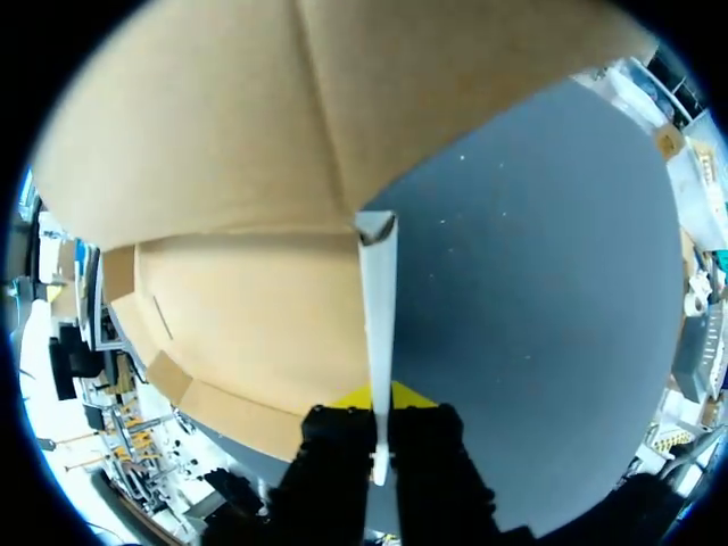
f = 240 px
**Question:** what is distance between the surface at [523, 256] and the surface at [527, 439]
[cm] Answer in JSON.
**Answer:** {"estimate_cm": 16.9}

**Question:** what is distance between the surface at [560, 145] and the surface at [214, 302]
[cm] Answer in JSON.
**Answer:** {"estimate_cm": 34.0}

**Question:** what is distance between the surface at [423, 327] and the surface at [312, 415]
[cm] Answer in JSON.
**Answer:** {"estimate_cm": 12.6}

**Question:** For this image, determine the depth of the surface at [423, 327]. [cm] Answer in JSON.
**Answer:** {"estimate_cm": 18.3}

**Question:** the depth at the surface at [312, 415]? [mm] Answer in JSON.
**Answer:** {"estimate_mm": 72}

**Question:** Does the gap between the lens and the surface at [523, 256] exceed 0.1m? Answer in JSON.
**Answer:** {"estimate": true}

